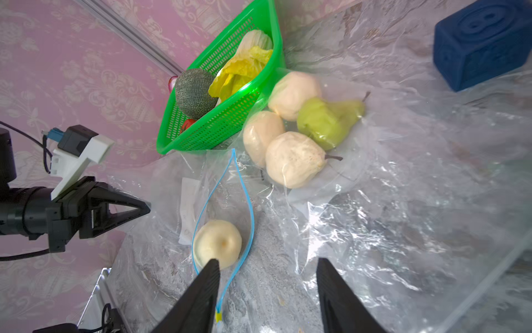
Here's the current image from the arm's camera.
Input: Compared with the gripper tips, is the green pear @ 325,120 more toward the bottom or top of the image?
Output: Top.
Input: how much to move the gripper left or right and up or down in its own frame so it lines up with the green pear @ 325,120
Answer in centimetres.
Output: 7.3 cm to the right / 2.7 cm up.
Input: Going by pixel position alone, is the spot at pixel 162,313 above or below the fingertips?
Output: Below.
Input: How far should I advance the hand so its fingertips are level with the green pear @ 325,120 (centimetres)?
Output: 17.1 cm.
